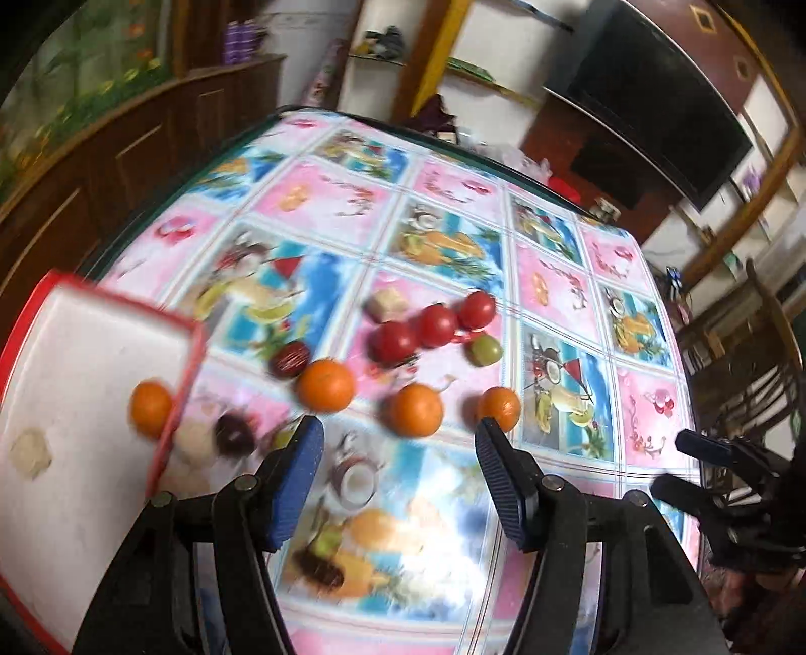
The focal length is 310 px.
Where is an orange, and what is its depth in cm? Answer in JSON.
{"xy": [326, 385], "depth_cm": 17.7}
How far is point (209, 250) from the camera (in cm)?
22.8
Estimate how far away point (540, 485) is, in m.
0.075
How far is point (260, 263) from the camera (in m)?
0.240
